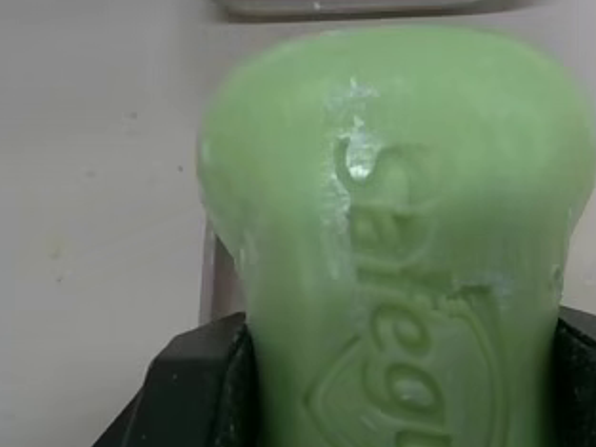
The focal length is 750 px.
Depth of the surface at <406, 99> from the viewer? 0.087 metres
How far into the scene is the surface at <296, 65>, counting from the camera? 0.092 metres
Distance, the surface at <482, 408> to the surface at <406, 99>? 0.036 metres
